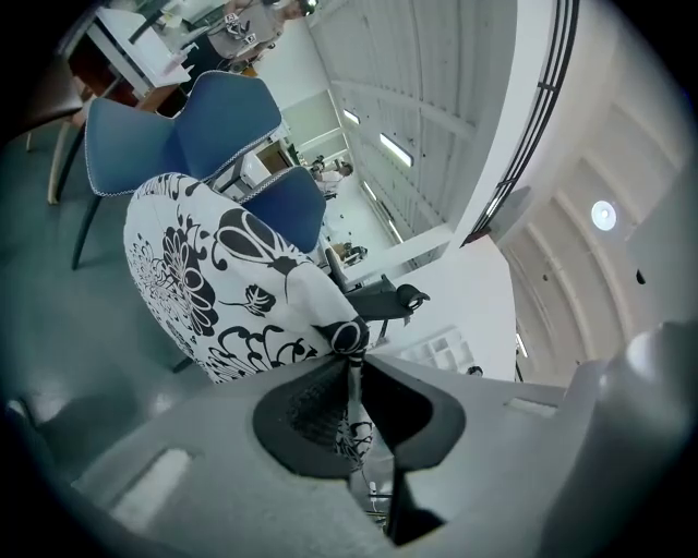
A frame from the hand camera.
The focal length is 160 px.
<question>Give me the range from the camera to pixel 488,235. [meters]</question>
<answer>3.021 m</answer>
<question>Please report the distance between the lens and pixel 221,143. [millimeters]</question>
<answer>381 mm</answer>
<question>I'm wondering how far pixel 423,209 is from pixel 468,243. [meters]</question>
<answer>1.220 m</answer>
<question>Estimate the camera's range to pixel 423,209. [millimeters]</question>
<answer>3127 mm</answer>
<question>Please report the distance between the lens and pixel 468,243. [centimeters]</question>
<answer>307.1 cm</answer>
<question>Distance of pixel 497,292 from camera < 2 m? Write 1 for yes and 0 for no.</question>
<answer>0</answer>
